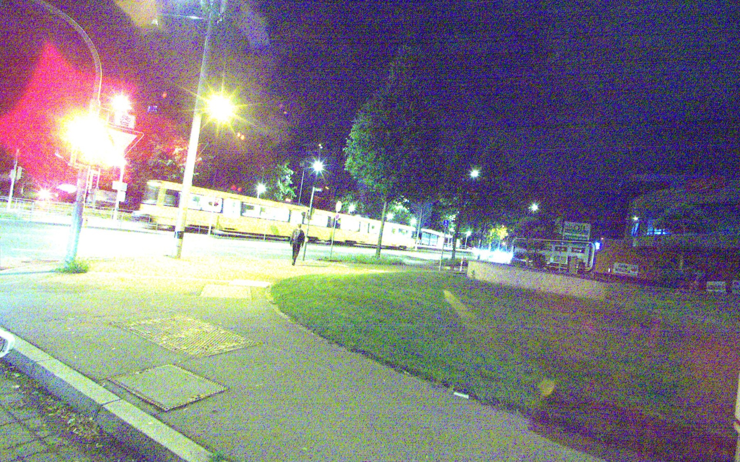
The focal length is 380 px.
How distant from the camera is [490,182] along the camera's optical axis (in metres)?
38.4

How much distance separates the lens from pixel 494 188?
37.0 metres

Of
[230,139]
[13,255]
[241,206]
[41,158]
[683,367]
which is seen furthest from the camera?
[230,139]

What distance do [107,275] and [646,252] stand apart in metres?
64.5

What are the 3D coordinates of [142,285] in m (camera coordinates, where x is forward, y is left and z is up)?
(7.63, 4.60, -0.84)

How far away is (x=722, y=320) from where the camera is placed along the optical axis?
273 inches

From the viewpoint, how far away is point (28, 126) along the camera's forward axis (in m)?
40.8

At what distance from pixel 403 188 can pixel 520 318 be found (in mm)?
17926

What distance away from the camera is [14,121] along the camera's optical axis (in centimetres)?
3981

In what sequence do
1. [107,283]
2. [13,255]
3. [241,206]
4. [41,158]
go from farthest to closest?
[41,158], [241,206], [13,255], [107,283]

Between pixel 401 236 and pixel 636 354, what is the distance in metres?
49.3

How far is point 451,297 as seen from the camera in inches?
266

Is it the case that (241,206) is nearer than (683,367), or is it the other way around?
(683,367)

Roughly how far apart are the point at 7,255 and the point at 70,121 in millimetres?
42402

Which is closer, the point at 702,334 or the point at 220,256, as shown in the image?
the point at 702,334

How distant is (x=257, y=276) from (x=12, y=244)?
328 inches

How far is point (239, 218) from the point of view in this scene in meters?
31.9

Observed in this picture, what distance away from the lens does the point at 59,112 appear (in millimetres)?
42867

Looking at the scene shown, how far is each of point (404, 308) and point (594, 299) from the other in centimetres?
360

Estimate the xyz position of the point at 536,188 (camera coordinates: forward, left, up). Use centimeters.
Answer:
(5988, -2593, 810)

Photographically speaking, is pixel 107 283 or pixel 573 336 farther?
pixel 107 283

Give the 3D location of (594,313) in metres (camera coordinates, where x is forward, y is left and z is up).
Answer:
(6.17, -3.61, -1.13)

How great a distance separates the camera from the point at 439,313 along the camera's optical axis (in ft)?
19.9
